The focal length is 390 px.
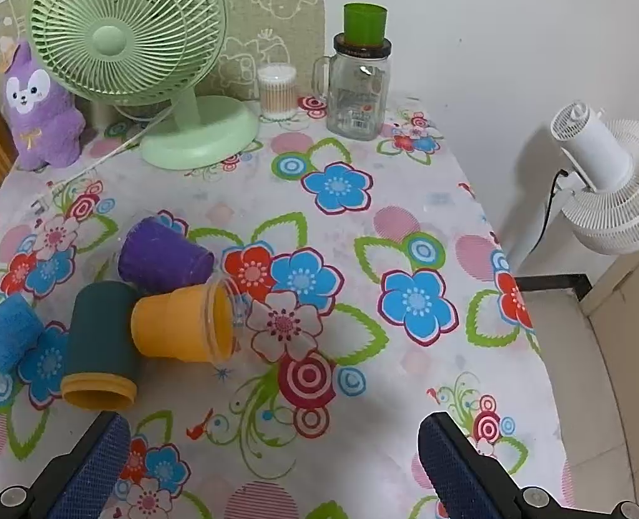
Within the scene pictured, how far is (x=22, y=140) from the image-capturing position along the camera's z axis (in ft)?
1.447

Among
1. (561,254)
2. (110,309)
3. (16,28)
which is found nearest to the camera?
(110,309)

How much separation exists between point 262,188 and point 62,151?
1.081 feet

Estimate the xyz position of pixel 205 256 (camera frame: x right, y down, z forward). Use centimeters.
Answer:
(-10.2, -0.4, 33.5)

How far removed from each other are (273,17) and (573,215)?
24.52 inches

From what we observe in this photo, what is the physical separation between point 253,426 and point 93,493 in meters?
0.227

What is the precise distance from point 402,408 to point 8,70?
68.6 centimetres

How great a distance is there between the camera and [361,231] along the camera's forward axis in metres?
0.418

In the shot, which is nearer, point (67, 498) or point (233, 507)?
point (67, 498)

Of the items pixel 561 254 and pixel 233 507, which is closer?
pixel 233 507

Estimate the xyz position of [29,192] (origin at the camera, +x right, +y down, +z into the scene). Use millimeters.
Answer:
(-438, -121, 463)

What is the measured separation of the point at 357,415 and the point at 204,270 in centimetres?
18.6

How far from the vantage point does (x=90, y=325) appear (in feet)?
0.912

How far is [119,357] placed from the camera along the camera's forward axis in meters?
0.271

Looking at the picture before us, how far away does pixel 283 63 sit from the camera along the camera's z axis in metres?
0.524

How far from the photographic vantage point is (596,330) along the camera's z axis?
116.5cm

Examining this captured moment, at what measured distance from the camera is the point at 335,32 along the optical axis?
522 mm

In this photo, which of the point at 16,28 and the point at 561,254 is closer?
the point at 16,28

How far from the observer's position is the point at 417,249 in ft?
1.335

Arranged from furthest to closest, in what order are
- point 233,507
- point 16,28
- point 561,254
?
point 561,254, point 16,28, point 233,507

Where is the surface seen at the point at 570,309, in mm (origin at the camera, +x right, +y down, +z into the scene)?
(973, 153, 1246)

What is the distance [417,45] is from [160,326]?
0.570m

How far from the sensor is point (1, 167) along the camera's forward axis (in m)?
0.511
